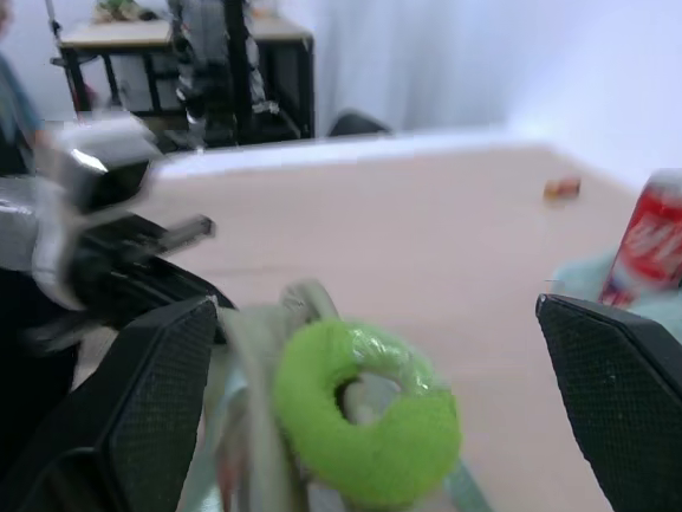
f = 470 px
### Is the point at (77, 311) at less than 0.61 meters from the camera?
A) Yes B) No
A)

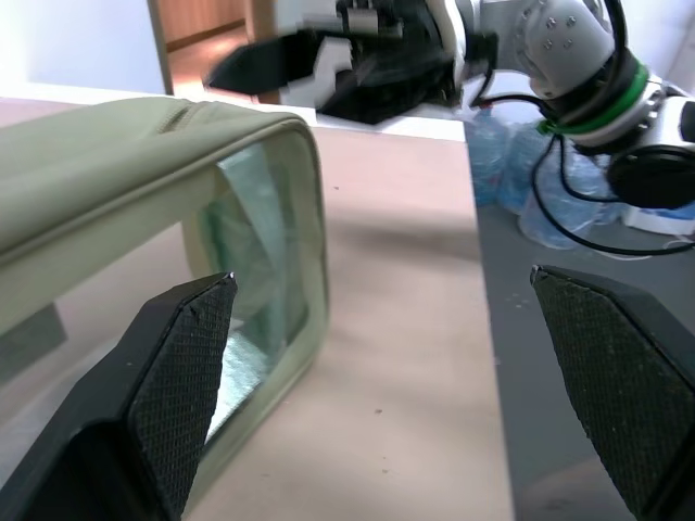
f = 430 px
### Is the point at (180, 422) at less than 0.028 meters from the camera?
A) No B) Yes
A)

